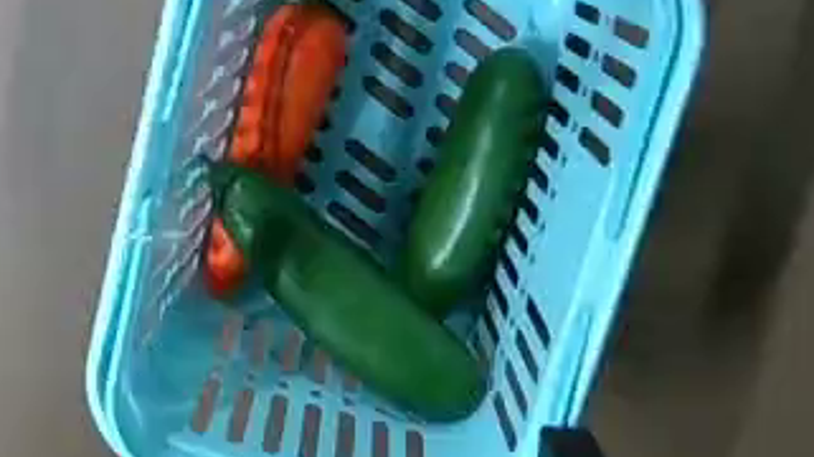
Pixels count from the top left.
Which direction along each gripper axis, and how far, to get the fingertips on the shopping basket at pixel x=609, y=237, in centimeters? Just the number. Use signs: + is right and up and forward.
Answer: 12.7, -3.0, 22.9
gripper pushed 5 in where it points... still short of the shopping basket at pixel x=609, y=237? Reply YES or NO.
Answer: YES
